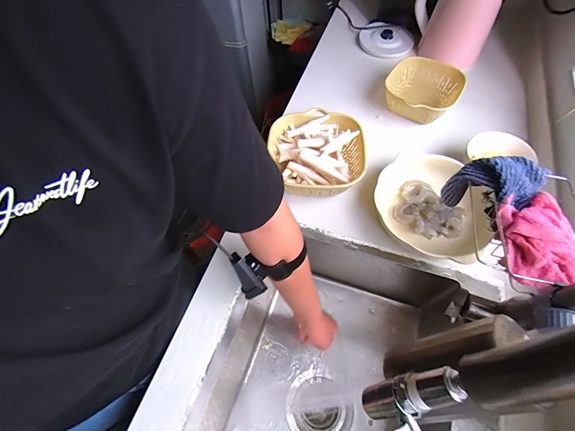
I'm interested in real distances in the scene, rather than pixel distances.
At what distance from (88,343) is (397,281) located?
21.93 inches

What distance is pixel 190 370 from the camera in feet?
1.582

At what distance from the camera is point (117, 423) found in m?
0.545

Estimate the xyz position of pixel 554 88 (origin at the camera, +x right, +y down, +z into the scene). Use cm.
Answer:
(68.1, -32.4, 75.9)

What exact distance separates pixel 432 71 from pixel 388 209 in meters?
0.411

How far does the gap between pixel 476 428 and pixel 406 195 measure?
39.5 cm

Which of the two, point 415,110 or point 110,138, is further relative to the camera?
point 415,110

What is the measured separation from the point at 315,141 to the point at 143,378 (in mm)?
536

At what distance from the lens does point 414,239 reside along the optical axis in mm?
587

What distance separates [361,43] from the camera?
882mm

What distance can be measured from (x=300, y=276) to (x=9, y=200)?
1.229ft

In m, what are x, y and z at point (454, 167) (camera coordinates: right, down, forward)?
(0.333, -0.096, 0.592)

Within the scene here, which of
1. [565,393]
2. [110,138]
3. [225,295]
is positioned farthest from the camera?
[225,295]

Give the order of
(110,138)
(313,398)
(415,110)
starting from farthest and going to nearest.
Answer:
(415,110), (313,398), (110,138)

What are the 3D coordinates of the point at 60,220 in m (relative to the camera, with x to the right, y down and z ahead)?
(-0.140, 0.003, 0.183)

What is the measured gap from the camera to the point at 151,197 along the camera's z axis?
236 mm

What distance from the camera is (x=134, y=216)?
23.5cm

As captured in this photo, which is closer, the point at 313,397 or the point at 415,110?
the point at 313,397

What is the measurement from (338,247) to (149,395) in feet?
1.326

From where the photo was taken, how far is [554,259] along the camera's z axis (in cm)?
38.0

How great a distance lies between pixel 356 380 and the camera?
627mm

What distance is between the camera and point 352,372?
0.636m
